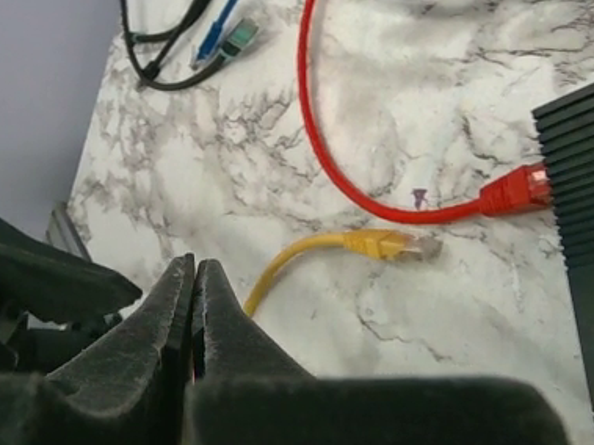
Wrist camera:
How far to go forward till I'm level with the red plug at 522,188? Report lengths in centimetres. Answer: about 4.8 centimetres
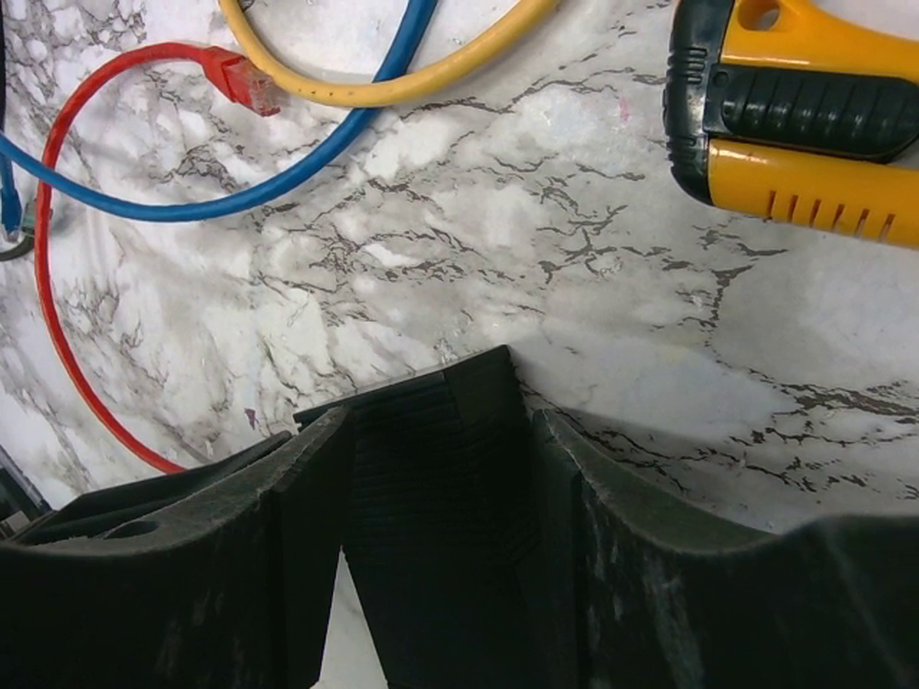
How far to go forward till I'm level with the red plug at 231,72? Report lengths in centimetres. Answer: about 10.5 centimetres
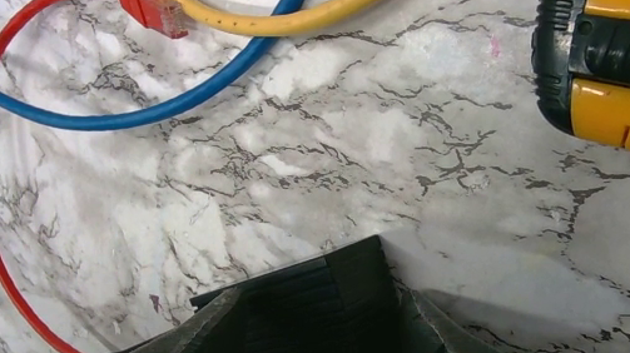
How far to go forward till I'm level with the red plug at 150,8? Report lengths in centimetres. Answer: about 9.9 centimetres
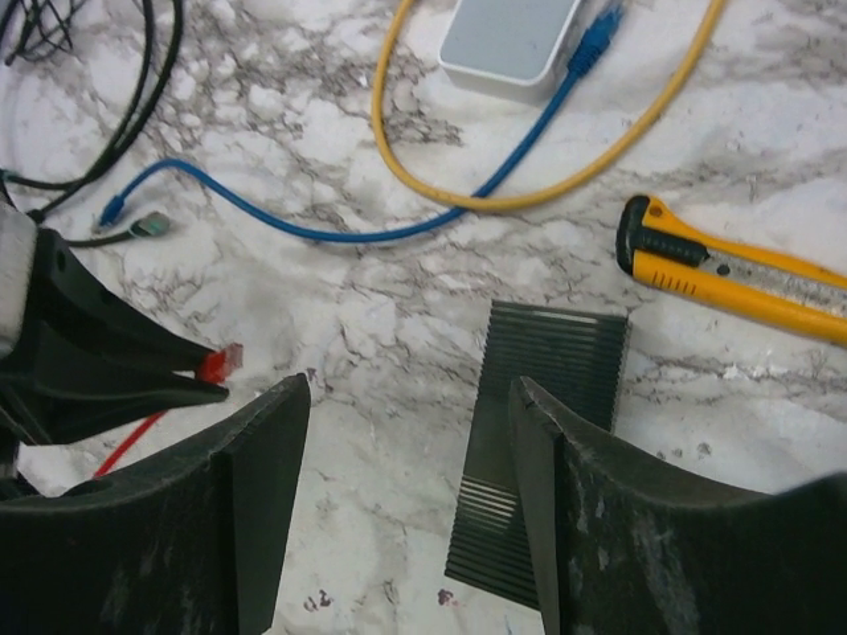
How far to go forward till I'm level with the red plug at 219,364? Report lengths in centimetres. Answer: about 6.7 centimetres
